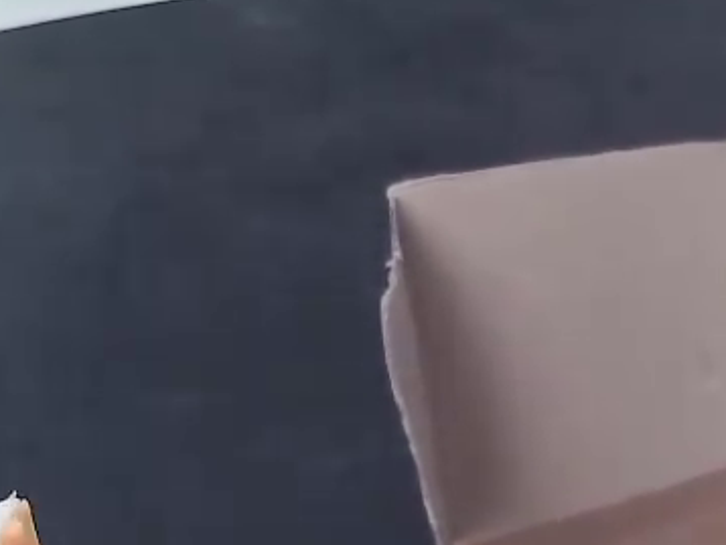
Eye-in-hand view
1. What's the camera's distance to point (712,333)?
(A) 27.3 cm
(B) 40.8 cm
(B)
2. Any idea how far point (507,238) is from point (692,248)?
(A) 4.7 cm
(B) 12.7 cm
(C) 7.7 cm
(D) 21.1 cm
(C)
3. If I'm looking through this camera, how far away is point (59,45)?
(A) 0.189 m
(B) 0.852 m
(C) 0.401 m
(B)
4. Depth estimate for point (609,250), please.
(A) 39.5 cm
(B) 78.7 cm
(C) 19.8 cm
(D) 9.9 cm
(A)
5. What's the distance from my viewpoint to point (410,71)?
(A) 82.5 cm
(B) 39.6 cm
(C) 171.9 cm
(A)
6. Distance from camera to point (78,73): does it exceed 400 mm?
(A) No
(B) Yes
(B)
